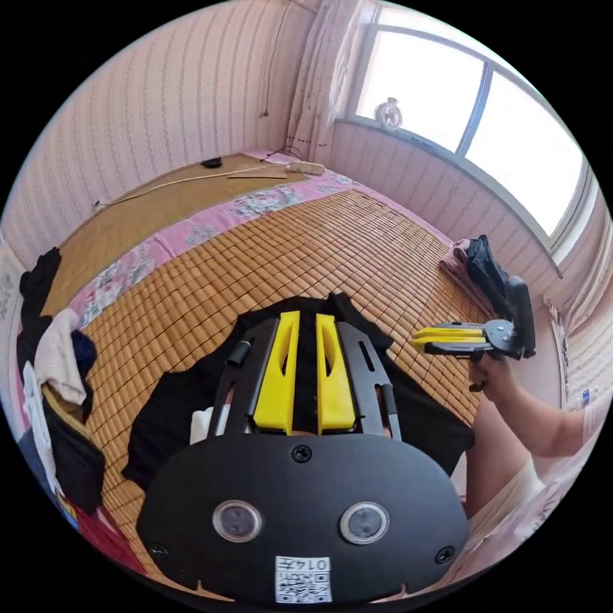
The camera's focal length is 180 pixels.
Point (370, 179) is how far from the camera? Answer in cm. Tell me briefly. Its depth is about 135.8 cm.
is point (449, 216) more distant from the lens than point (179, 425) yes
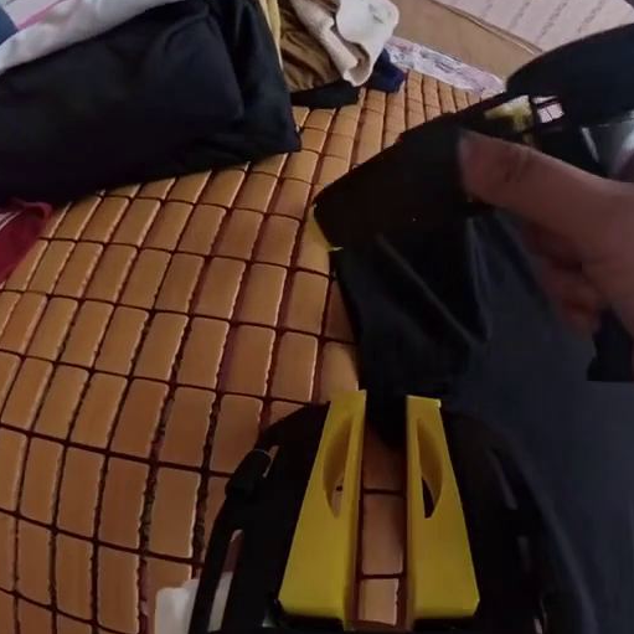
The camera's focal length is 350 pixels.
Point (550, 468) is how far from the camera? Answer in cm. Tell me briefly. Its depth is about 19.2 cm.
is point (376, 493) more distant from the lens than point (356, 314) no
